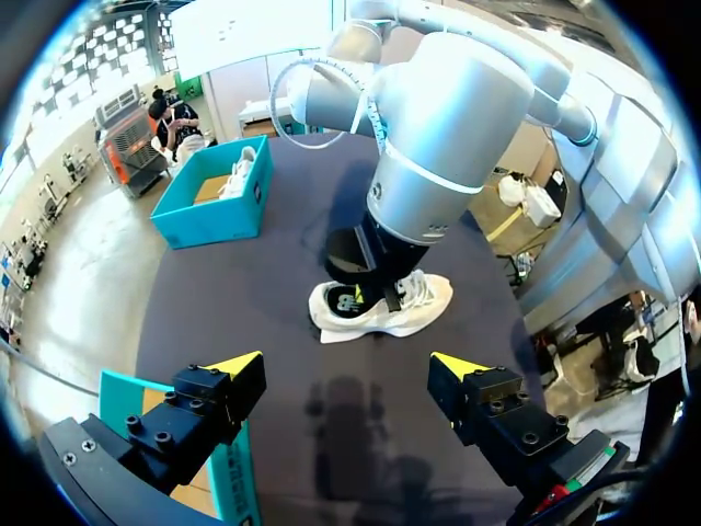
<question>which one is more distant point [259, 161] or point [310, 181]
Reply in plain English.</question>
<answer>Comparing how far point [259, 161] and point [310, 181] are from the camera, the farther is point [310, 181].</answer>
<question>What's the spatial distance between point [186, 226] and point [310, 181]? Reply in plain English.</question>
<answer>Point [186, 226] and point [310, 181] are 416 mm apart.</answer>
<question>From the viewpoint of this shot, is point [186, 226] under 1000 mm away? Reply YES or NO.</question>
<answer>YES</answer>
